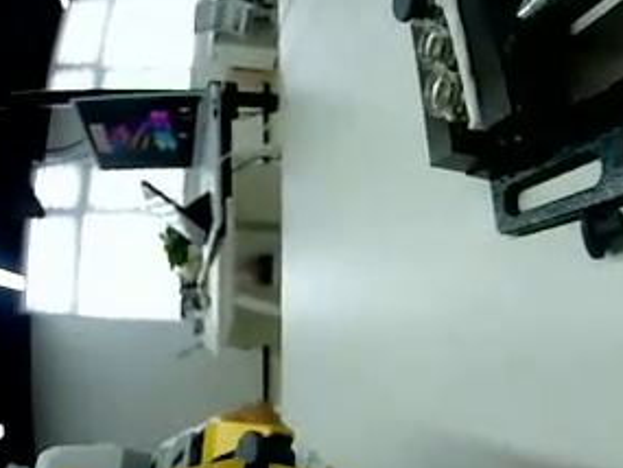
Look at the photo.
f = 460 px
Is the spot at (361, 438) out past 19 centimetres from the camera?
yes
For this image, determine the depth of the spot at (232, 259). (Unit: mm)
2052
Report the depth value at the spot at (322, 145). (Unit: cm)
52.0
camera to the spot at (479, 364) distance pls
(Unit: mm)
223
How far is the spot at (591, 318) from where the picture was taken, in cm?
15.4
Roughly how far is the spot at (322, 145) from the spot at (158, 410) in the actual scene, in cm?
410.7
